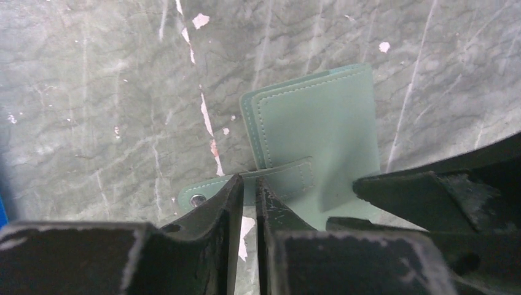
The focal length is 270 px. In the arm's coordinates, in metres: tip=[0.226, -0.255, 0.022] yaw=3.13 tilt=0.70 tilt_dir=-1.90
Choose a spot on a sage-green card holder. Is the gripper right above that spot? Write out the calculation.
Sage-green card holder: at (320, 123)
Going straight down, the gripper lands at: (243, 171)
Gap right in the image ≈ 0.043 m
Gap up in the image ≈ 0.030 m
Image right, in the arm's axes = (cos(yaw), sin(yaw)) = (cos(3.13), sin(3.13)) = (-1.000, 0.012)
Image up, in the arm's axes = (-sin(yaw), cos(yaw)) = (-0.012, -1.000)
Move = gap right × image right + gap up × image up = 0.043 × (-1.000, 0.012) + 0.030 × (-0.012, -1.000) = (-0.043, -0.029) m
New position = tip + move = (0.226, -0.255) + (-0.043, -0.029) = (0.183, -0.284) m
Distance to move = √((-0.043)² + (-0.029)²) = 0.052 m
Lined up (within 0.02 m)? 0.052 ≥ 0.02, so no
